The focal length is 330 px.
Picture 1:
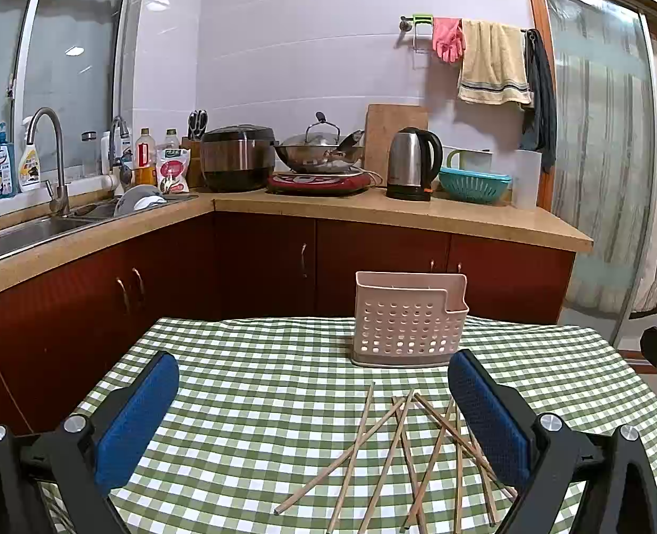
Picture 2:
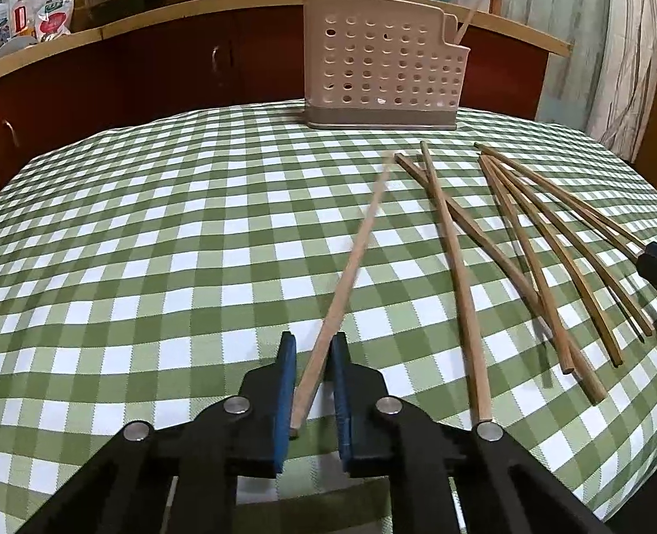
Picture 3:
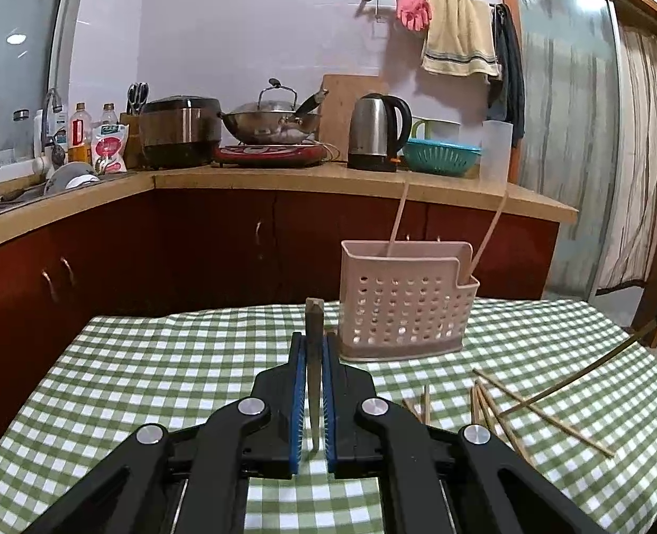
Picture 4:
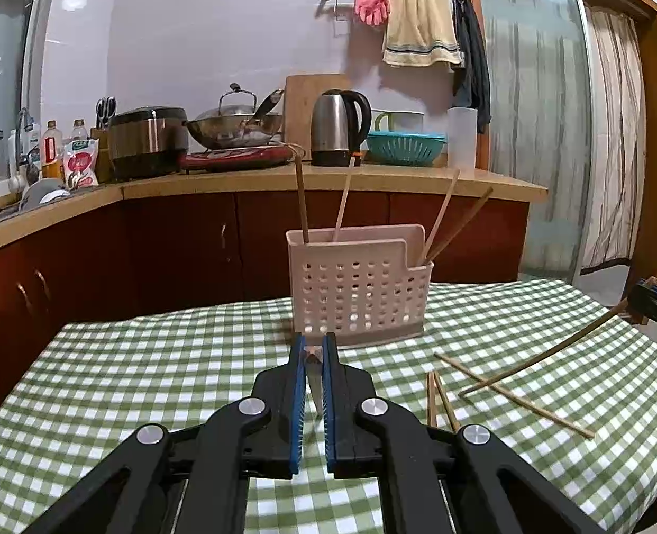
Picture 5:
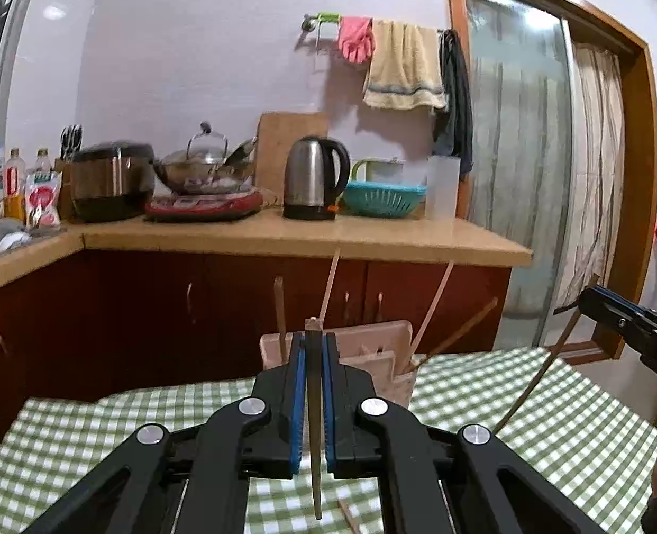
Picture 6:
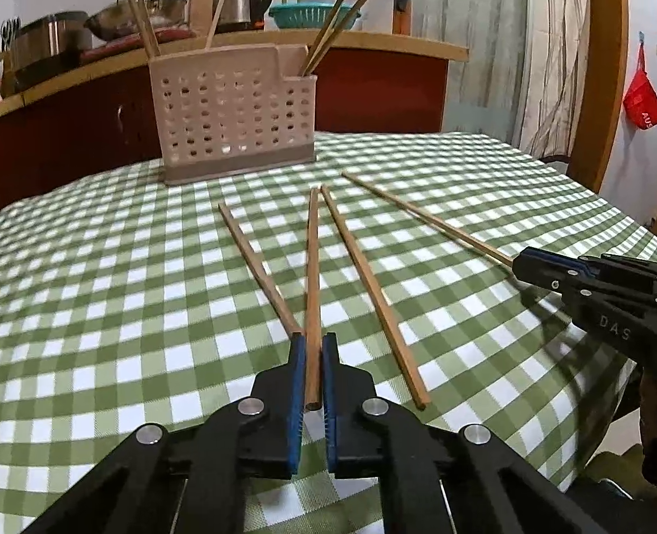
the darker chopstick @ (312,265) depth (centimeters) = 20.2
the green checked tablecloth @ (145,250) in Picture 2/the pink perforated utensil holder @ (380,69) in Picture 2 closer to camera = green checked tablecloth
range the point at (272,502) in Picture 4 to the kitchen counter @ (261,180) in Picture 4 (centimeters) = 65.8
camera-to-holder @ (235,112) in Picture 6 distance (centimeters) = 30.9
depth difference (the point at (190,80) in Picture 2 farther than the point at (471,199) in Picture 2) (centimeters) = 39.5
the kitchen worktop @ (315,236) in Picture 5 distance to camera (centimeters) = 69.2
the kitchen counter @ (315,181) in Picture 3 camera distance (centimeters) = 72.7
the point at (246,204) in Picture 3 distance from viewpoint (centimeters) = 78.2
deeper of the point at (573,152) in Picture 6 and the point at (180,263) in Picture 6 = point at (573,152) in Picture 6
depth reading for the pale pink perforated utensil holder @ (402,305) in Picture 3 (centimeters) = 38.9
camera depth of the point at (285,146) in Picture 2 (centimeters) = 28.3
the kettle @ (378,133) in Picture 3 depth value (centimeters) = 86.8
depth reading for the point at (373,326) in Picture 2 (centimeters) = 14.2
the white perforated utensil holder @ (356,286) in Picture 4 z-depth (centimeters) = 39.3
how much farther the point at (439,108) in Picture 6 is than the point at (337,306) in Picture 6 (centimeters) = 50.2
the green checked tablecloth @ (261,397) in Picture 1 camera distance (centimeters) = 44.3
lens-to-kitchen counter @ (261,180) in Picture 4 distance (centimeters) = 72.8
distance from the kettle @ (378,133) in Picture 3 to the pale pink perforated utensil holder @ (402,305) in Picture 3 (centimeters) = 64.3
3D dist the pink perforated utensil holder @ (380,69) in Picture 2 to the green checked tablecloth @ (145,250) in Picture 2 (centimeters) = 27.3
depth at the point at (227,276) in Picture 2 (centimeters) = 16.0
